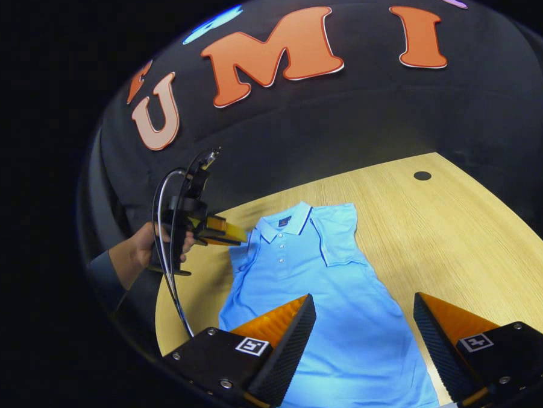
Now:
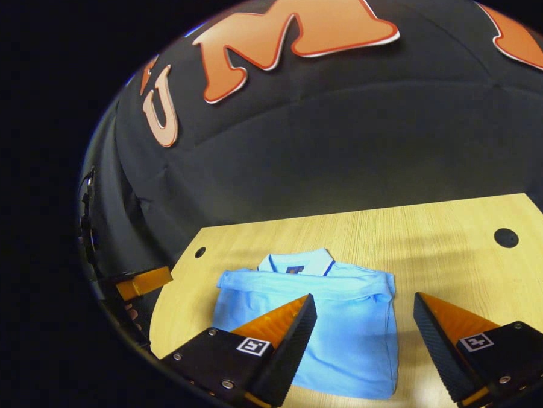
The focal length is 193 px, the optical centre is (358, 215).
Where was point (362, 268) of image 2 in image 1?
[332, 206]
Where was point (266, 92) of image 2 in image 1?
[262, 100]
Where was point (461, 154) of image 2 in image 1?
[382, 131]
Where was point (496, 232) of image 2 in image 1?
[416, 175]
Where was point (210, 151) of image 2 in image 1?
[210, 145]
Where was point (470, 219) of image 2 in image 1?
[397, 171]
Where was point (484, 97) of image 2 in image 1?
[392, 96]
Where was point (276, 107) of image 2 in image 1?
[269, 111]
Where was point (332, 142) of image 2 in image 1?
[303, 132]
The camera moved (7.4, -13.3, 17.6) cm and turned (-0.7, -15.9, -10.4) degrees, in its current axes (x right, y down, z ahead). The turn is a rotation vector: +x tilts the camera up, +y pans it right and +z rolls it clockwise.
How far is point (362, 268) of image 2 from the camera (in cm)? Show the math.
In image 1: (332, 206)
Lens distortion: too large to triangulate
Estimated depth ≈ 31.8 cm
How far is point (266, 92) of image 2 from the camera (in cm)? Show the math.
In image 1: (262, 100)
Lens distortion: too large to triangulate
Estimated depth ≈ 21.5 cm
